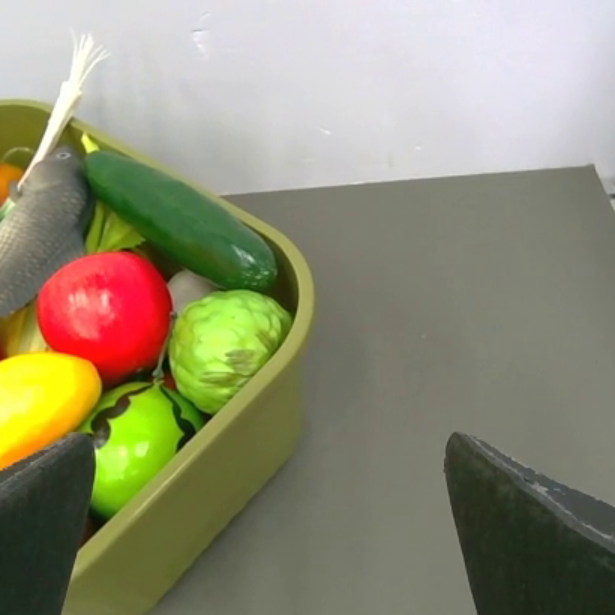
* **end effector approach distance the red fruit at pixel (105, 306):** 15.0 cm
* **L/R of the red fruit at pixel (105, 306) w.r.t. gripper:** Left
